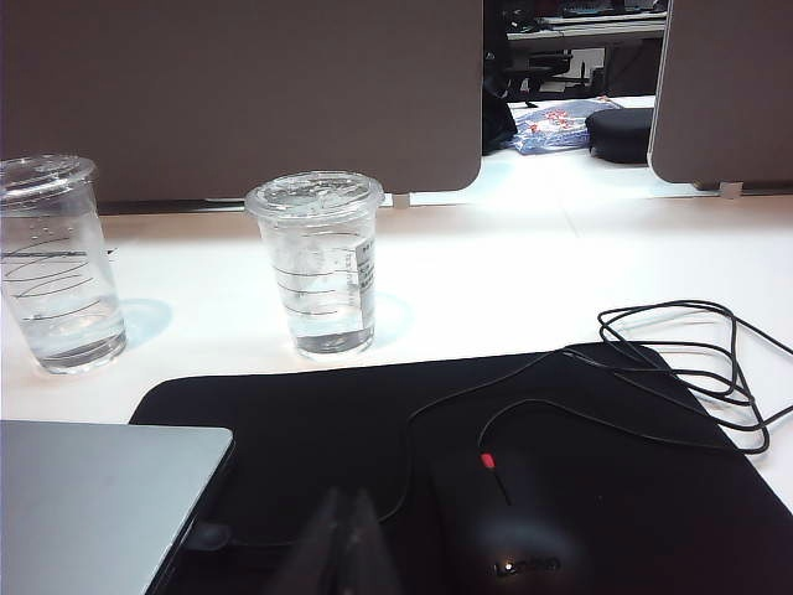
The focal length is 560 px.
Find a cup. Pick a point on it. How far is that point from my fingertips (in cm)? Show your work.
Where the fingertips would meet: pixel (350, 515), depth ~ 9.6 cm
Cup: pixel (58, 290), depth ~ 39.8 cm
Ahead = object depth - fingertip depth = 39.8 - 9.6 = 30.2 cm
Right of the fingertips ~ -23.3 cm
Down from the fingertips ~ -4.1 cm
Straight-line distance = sqrt(ahead**2 + right**2 + down**2) = sqrt(30.2**2 + (-23.3)**2 + (-4.1)**2) = 38.4 cm
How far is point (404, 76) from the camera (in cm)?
63.9
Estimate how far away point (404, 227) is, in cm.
66.4
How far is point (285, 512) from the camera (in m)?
0.292
